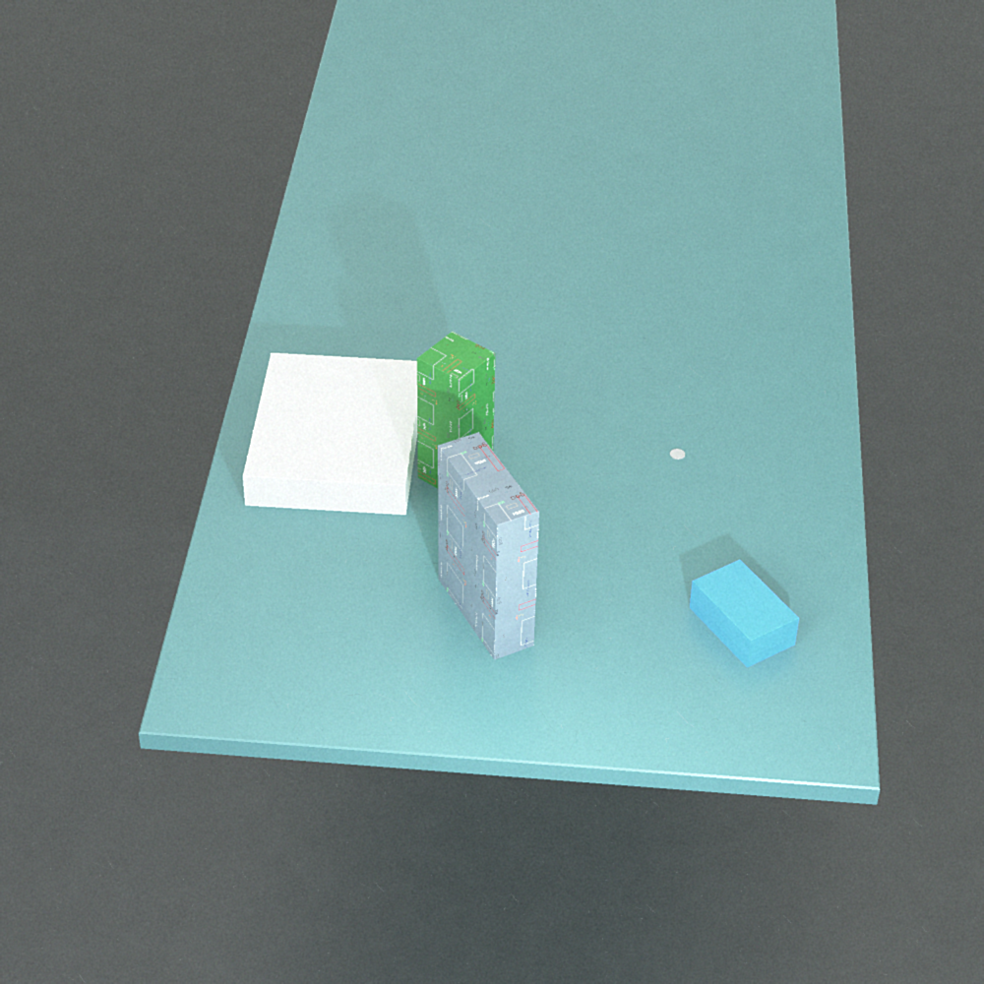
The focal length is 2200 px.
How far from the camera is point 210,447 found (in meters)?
4.341

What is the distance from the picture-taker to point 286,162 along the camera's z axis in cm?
507.4

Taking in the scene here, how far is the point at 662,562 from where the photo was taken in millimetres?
2803

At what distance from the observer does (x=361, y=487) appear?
9.296 feet

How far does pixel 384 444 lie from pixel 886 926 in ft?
4.103

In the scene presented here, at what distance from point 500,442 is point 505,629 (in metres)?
0.398

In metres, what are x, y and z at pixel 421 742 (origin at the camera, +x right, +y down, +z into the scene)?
(-0.082, 0.293, 2.575)

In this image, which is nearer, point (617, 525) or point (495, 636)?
point (495, 636)

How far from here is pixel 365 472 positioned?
2842 millimetres

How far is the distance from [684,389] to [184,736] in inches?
35.37

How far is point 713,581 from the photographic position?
271.1cm

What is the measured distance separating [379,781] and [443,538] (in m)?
1.107

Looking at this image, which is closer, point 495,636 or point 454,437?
point 495,636

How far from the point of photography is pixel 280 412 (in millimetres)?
2927

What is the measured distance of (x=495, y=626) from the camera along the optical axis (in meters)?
2.634

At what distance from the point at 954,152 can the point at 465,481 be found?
291.1cm

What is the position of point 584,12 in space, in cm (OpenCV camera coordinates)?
(16.1, -82.8, 380.3)

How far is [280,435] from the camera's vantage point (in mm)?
2894

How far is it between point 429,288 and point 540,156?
384 millimetres

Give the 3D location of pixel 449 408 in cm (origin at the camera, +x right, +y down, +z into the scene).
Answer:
(-5.4, -10.5, 278.9)

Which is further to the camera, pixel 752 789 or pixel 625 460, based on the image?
pixel 625 460
